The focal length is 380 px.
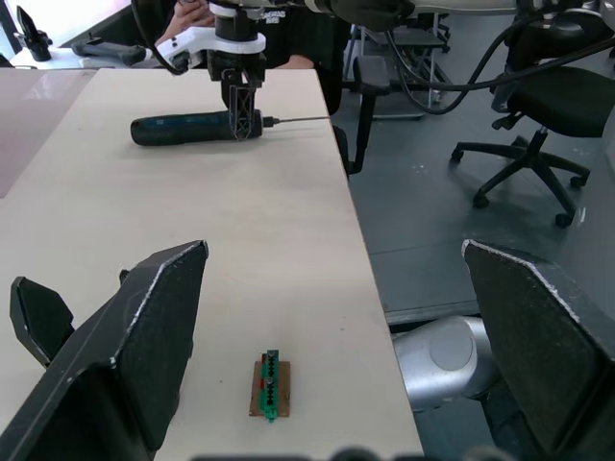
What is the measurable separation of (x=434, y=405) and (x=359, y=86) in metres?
0.704

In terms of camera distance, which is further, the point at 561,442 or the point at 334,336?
the point at 334,336

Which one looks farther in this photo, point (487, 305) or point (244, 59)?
point (244, 59)

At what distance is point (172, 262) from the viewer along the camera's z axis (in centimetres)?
7.8

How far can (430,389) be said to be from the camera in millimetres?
435

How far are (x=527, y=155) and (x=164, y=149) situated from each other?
1400 millimetres

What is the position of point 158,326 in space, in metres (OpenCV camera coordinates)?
(-0.027, 0.018, 0.069)

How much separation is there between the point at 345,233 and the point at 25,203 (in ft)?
1.151

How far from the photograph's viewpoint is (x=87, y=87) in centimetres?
60.8

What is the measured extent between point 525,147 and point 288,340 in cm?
151.7

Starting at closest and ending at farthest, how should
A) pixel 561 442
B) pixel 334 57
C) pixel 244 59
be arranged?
pixel 561 442 < pixel 244 59 < pixel 334 57

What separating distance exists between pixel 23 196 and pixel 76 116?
181 mm

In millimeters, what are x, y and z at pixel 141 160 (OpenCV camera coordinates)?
(-202, -87, 469)

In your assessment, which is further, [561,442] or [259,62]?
[259,62]

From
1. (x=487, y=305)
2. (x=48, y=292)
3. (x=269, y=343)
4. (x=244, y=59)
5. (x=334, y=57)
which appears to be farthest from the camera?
(x=334, y=57)

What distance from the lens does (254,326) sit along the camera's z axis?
31.4cm

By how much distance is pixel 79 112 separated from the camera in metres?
0.548

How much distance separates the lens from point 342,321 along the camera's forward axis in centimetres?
31.9

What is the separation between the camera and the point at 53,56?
3.313ft

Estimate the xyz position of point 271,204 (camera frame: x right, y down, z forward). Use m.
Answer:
(-0.035, -0.030, 0.423)

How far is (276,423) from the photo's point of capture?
26.0 cm

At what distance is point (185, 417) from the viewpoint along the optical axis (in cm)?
26.1

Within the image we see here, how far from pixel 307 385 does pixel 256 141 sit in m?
0.337
